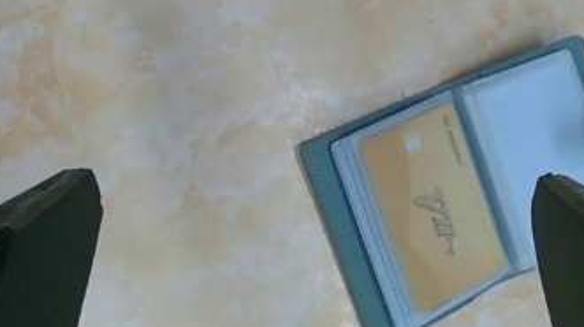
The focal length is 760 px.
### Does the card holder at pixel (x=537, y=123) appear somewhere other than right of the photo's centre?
no

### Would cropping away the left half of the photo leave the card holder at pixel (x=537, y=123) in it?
yes

